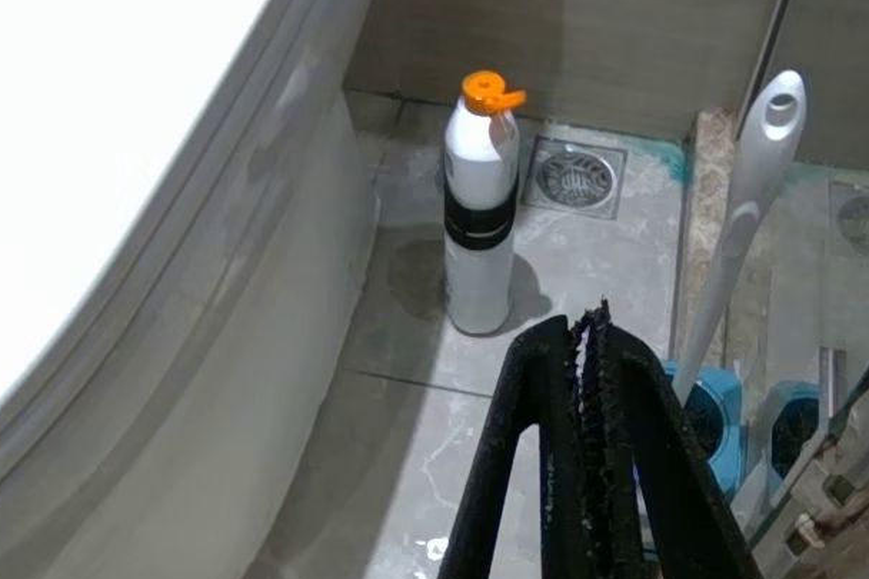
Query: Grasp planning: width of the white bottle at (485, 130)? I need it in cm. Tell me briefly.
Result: To fit around the white bottle at (485, 130), the fingers should spread 5.8 centimeters.
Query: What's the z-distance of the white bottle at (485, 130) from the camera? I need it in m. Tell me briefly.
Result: From where the picture was taken, the white bottle at (485, 130) is about 0.704 meters away.
